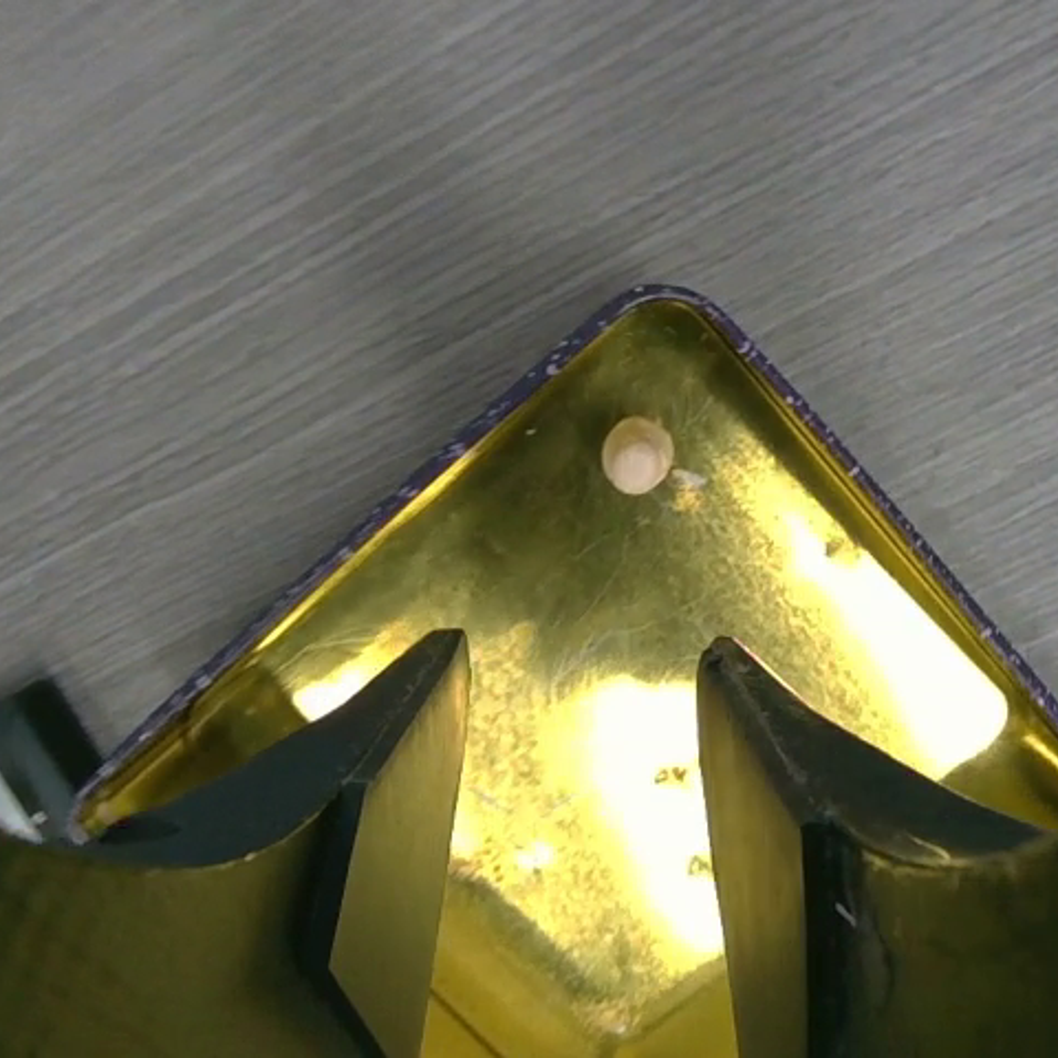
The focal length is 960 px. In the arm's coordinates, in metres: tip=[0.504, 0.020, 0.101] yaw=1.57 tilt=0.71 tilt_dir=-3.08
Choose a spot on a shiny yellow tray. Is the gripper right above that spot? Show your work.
Shiny yellow tray: pixel (589, 578)
Spot straight below the gripper: (600, 561)
Gap right in the image ~ -0.002 m
Gap up in the image ~ -0.004 m
Image right, in the arm's axes = (cos(yaw), sin(yaw)) = (cos(1.57), sin(1.57)) = (0.001, 1.000)
Image up, in the arm's axes = (-sin(yaw), cos(yaw)) = (-1.000, 0.001)
Move = gap right * image right + gap up * image up = -0.002 * (0.001, 1.000) + (-0.004) * (-1.000, 0.001) = (0.004, -0.002) m
Goal = tip + move = (0.504, 0.020) + (0.004, -0.002) = (0.508, 0.018) m
Distance to move = sqrt(0.004**2 + (-0.002)**2) = 0.004 m
Lined up (within 0.02 m)? 0.004 < 0.02, so yes
